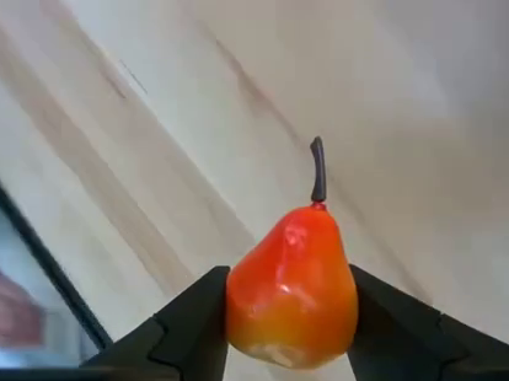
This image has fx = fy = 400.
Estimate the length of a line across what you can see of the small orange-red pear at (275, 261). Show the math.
Real size ≈ 2.6 cm
Opposite edges: (229, 273), (342, 246)
Size in pixels = √((342 - 229)² + (273 - 246)²) = 116 px
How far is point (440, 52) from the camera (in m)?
0.111
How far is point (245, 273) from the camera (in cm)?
8.8
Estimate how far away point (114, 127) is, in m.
0.192
